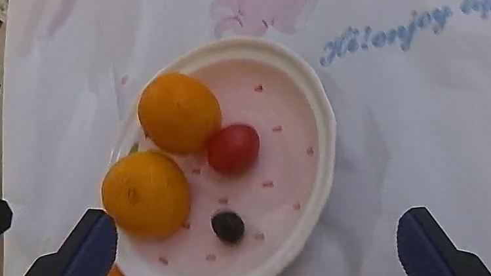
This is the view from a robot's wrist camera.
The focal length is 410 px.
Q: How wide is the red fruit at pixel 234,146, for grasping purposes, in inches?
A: 1.4 inches
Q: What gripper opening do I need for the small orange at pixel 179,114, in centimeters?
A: 6.0 centimeters
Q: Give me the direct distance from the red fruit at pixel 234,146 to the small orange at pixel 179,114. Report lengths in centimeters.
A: 4.3 centimeters
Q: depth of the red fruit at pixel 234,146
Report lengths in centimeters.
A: 26.7 centimeters
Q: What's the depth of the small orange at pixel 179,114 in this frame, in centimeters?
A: 27.0 centimeters
